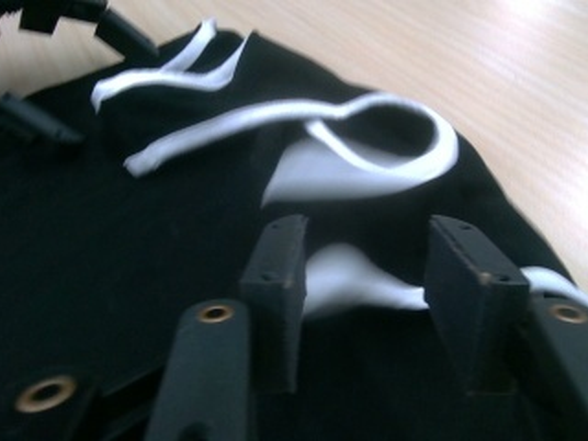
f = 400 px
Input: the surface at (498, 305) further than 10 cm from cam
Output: no
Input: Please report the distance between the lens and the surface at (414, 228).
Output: 19.0 cm
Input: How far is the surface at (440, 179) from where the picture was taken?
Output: 20.3 cm
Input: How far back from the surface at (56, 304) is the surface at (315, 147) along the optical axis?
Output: 3.7 cm
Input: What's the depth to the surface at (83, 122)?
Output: 26.5 cm
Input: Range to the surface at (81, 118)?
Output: 26.8 cm
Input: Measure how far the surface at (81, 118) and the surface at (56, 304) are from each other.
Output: 13.2 cm
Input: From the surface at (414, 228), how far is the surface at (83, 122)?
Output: 21.6 cm
